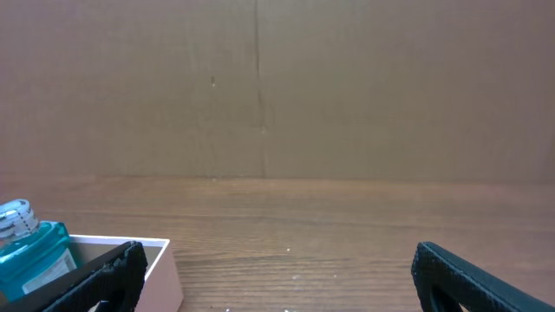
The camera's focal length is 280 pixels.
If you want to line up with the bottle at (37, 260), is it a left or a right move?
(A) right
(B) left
B
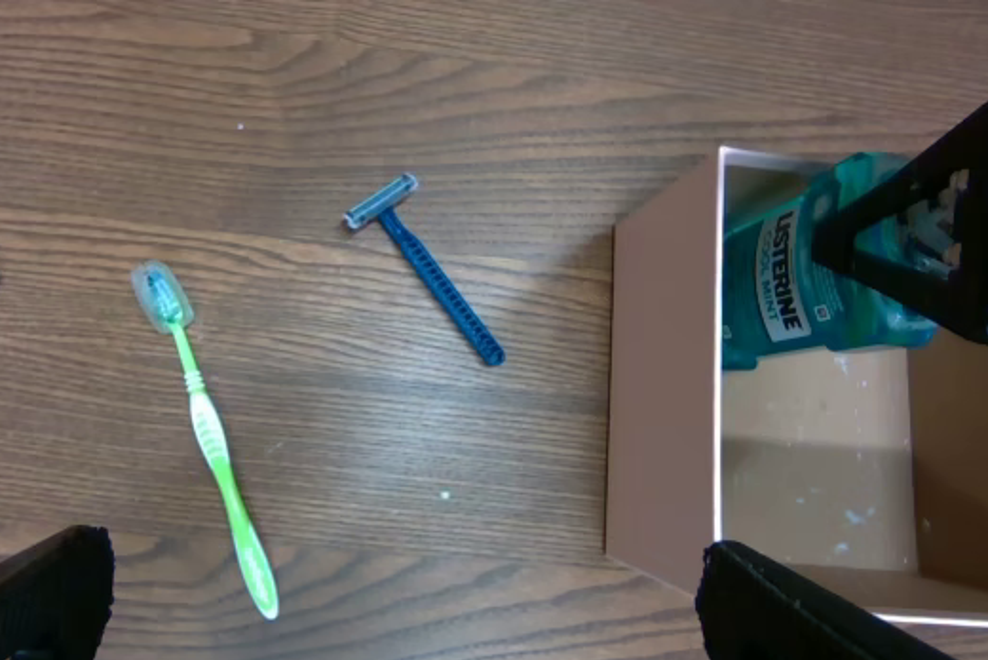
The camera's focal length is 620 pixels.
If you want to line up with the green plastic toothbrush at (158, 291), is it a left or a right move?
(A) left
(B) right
A
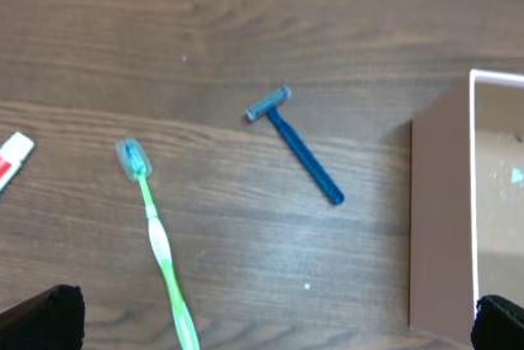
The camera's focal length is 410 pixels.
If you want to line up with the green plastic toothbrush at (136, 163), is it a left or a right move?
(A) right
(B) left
B
